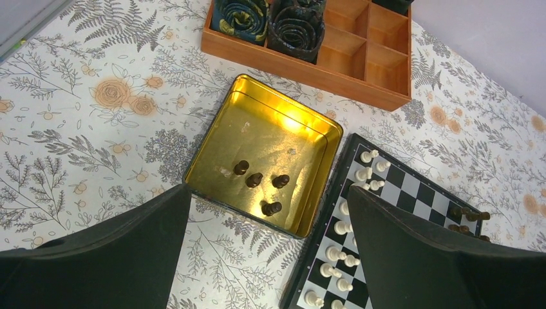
The shallow gold tin @ (268, 131) has a width of 7.0 in.
Comparing the dark brown pawn @ (281, 180) with the board @ (410, 191), the nearer to the camera is the dark brown pawn.
